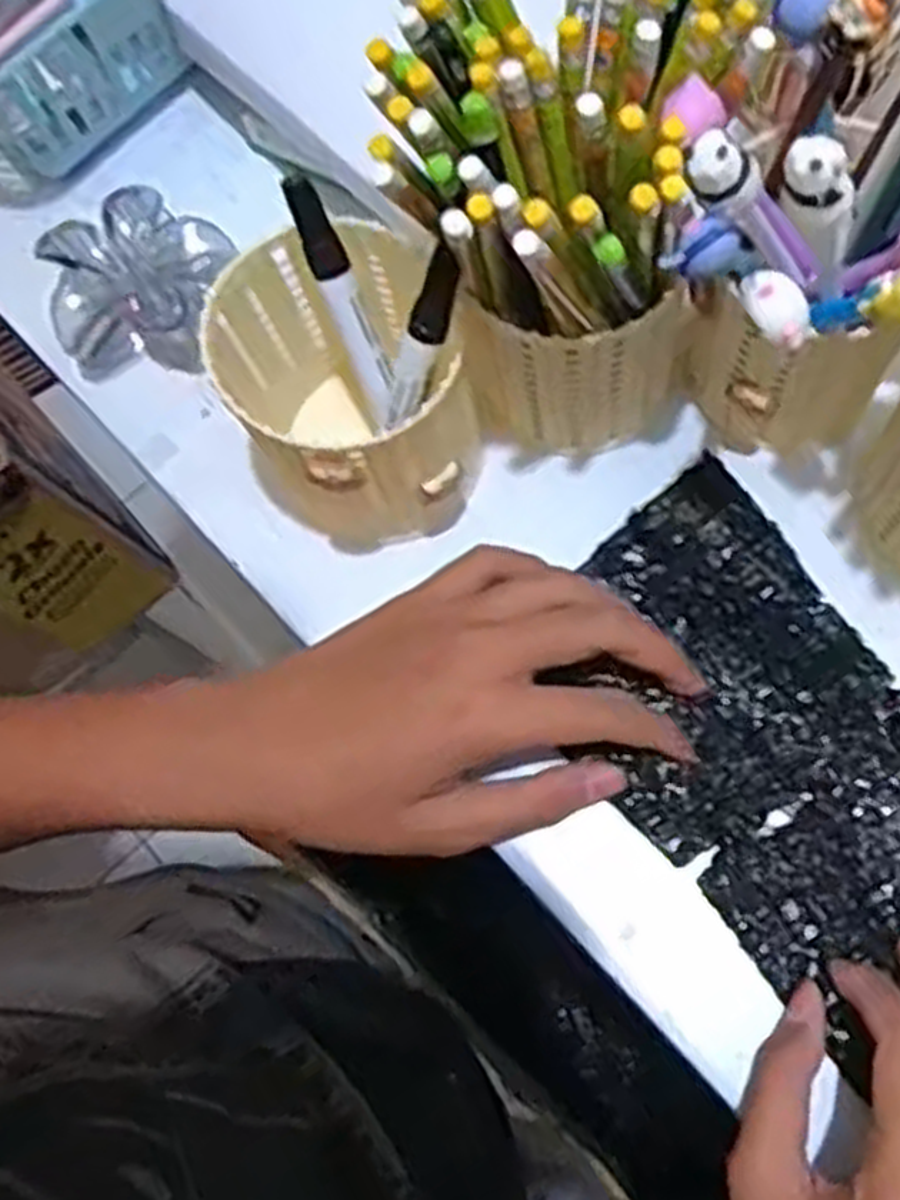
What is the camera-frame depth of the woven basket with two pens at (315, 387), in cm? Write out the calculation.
Edges: (284, 185), (433, 534)
True size across the view ≈ 13.8 cm
Size in pixels = √((433 - 284)² + (534 - 185)²) = 379 px
Focal length ≈ 1120 px
Depth = focal length × true size / size in pixels = 1120 × 13.8 / 379 = 40.8 cm
